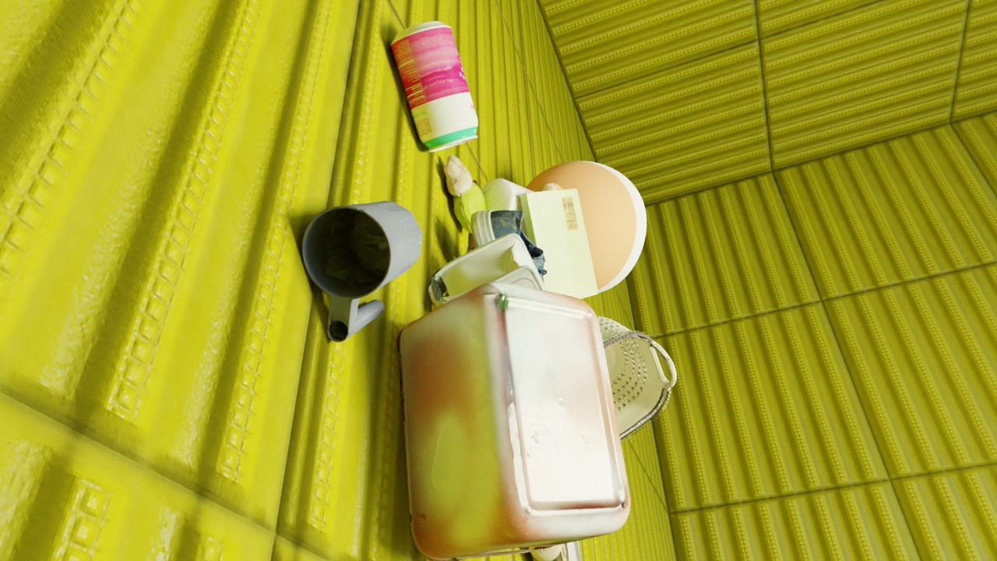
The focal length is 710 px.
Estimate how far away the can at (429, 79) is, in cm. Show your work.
Edge pixels: (416, 25), (452, 146)
Actual size ≈ 18.0 cm
Apparent size = √((452 − 416)² + (146 − 25)²) = 126 px
Distance from the camera = focal length × actual size / apparent size = 710 × 18.0 / 126 = 101.4 cm
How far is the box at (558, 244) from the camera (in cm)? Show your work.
Edge pixels: (547, 190), (569, 296)
Actual size ≈ 17.7 cm
Apparent size = √((569 − 547)² + (296 − 190)²) = 108 px
Distance from the camera = focal length × actual size / apparent size = 710 × 17.7 / 108 = 116.4 cm
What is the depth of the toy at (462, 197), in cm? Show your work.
Edge pixels: (449, 155), (470, 230)
Actual size ≈ 12.0 cm
Apparent size = √((470 − 449)² + (230 − 155)²) = 78 px
Distance from the camera = focal length × actual size / apparent size = 710 × 12.0 / 78 = 109.2 cm
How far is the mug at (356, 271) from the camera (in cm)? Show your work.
Edge pixels: (345, 205), (345, 340)
Actual size ≈ 12.9 cm
Apparent size = 340 − 205 = 135 px
Distance from the camera = focal length × actual size / apparent size = 710 × 12.9 / 135 = 67.8 cm
